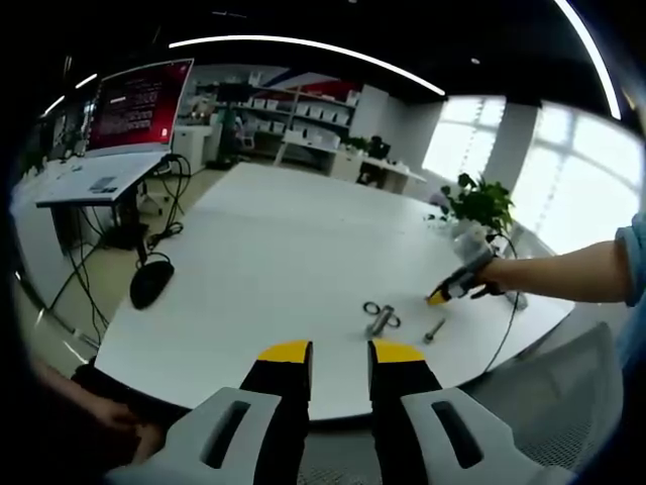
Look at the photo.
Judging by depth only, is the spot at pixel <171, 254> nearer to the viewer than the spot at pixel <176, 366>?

No.

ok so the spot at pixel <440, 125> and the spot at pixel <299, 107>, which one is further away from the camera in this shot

The spot at pixel <299, 107>.

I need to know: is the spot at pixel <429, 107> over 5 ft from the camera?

Yes.

